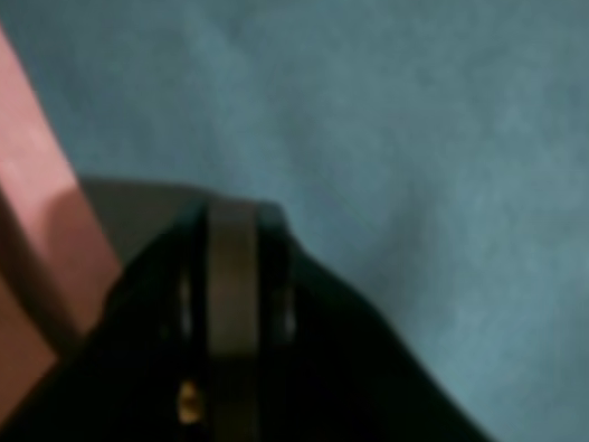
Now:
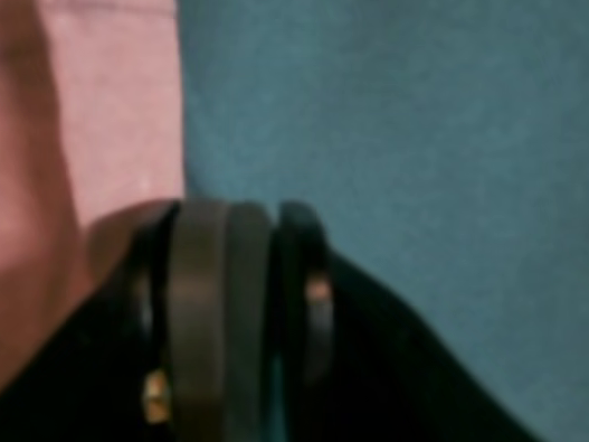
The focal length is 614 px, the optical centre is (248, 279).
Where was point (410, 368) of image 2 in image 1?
on the gripper
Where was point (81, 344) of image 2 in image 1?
on the gripper
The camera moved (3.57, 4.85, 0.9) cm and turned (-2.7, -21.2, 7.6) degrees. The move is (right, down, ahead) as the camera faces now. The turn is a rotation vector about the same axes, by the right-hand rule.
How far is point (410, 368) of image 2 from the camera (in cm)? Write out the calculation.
In image 1: it moves with the camera, so can't triangulate
Estimated depth ≈ 7.3 cm
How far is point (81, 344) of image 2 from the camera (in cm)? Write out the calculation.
In image 1: it moves with the camera, so can't triangulate
Estimated depth ≈ 8.1 cm
